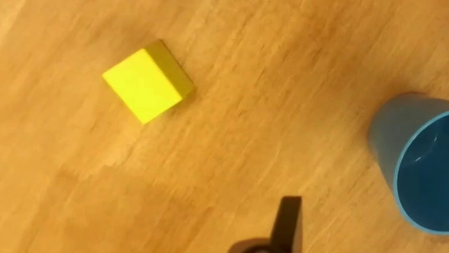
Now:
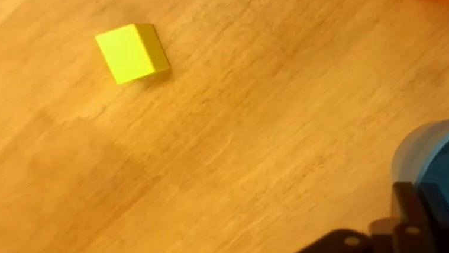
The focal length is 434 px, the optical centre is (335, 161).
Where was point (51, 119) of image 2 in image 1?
[74, 176]
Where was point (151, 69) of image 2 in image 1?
[178, 97]
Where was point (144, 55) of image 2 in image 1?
[165, 84]
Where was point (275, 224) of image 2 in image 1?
[346, 226]
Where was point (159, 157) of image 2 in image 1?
[205, 187]
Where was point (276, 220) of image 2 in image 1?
[346, 221]
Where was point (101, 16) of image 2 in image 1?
[97, 44]
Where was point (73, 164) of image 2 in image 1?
[113, 218]
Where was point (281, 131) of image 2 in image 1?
[334, 125]
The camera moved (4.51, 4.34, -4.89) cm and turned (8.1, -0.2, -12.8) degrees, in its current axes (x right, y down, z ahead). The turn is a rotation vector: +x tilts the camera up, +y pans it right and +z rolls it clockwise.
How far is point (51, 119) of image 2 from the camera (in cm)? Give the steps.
Match in image 1: (74, 176)
Lens distortion: small
With the camera's turn undone = (74, 176) rotated by (-8.1, 0.2, 12.8) degrees = (71, 179)
Shift in y = 179 - 119 = 60 px
Pixels from centre = 179 - 161 = 18 px
Depth = (focal length × move down - pixels from centre × move ahead) / shift = (434 × 4.34 - 18 × (-4.89)) / 60 = (1883.56 - (-88.02)) / 60 = 1971.58 / 60 = 32.9 cm
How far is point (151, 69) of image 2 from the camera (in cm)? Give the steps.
Match in image 1: (178, 97)
Lens distortion: small
With the camera's turn undone = (178, 97) rotated by (-8.1, 0.2, 12.8) degrees = (193, 126)
Shift in y = 126 - 69 = 57 px
Pixels from centre = 126 - 161 = -35 px
Depth = (focal length × move down - pixels from centre × move ahead) / shift = (434 × 4.34 - (-35) × (-4.89)) / 57 = (1883.56 - 171.15) / 57 = 1712.41 / 57 = 30.0 cm
